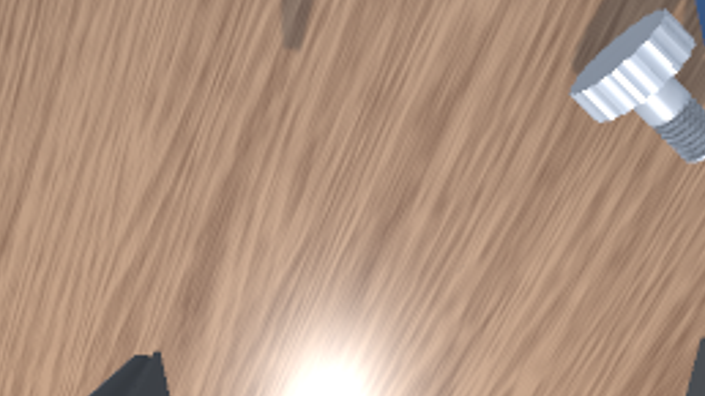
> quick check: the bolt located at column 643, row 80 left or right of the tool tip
Right
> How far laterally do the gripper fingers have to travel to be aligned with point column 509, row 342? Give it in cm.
3.6 cm right
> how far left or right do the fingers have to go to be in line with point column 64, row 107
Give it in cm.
10.4 cm left
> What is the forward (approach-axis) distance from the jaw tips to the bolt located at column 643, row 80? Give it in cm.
5.1 cm
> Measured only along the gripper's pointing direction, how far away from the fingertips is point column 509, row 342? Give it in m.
0.067 m
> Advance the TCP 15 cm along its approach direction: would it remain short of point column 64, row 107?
No
